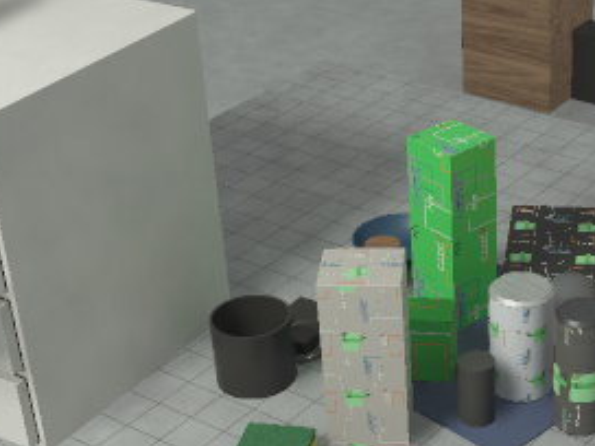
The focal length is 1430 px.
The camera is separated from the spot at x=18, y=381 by 1.4 meters.
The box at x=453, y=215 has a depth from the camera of 1.5 meters.
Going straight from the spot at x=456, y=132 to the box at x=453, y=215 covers 0.1 meters.
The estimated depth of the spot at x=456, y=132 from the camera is 1.5 meters.
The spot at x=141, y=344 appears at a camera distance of 1.5 meters.
